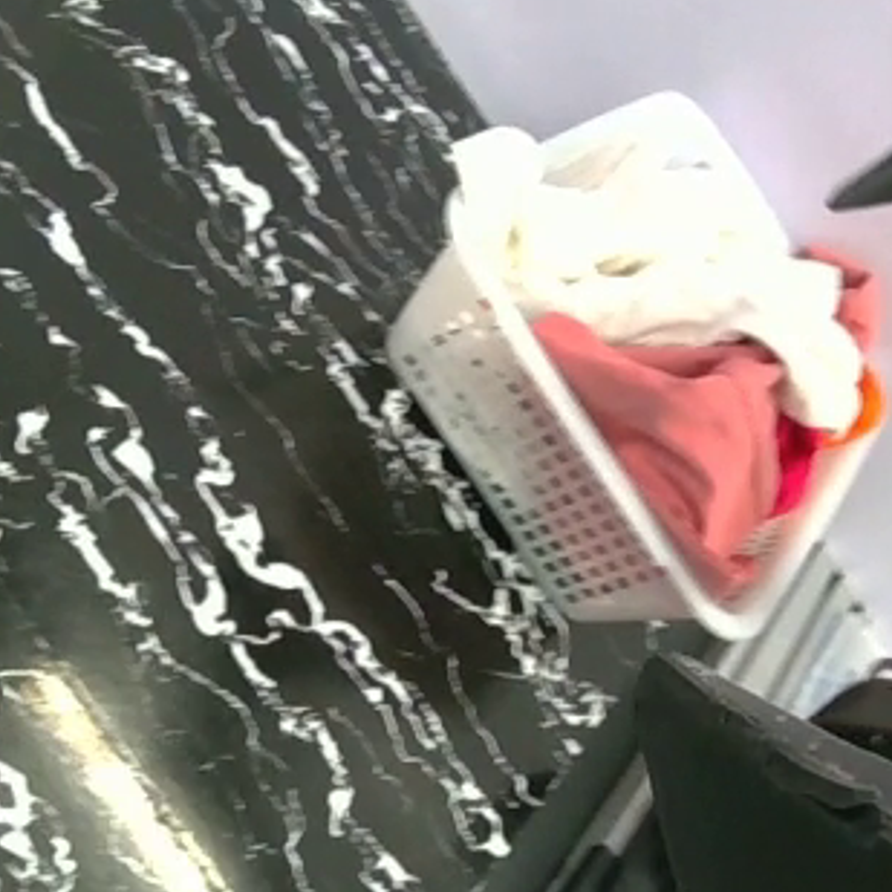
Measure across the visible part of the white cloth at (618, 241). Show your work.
Real size: about 20.7 cm
Edge pixels: (460, 178), (846, 332)
Size in the image = sqrt((846 - 460)^2 + (332 - 178)^2) = 416 px
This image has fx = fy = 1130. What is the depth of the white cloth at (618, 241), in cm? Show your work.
Depth = focal length * real size / size in the image = 1130 * 20.7 / 416 = 56.2 cm
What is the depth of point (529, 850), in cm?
55.7
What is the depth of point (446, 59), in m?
0.779
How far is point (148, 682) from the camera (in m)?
0.458
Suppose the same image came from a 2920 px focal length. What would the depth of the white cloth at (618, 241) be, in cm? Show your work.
Depth = focal length * real size / size in the image = 2920 * 20.7 / 416 = 145.3 cm
